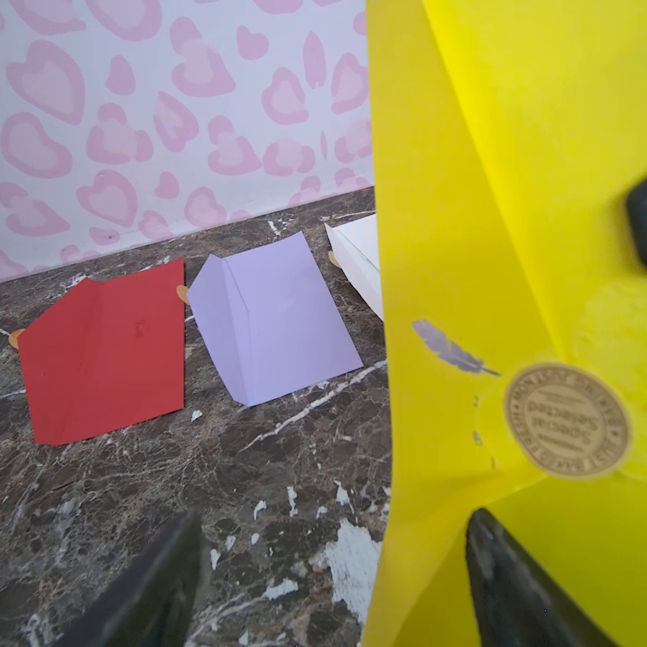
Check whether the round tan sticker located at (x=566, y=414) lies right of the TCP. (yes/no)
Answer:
Yes.
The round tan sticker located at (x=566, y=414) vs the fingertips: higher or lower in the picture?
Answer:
Higher.
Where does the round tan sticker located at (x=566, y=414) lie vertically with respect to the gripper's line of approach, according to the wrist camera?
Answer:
Up 1.4 inches.
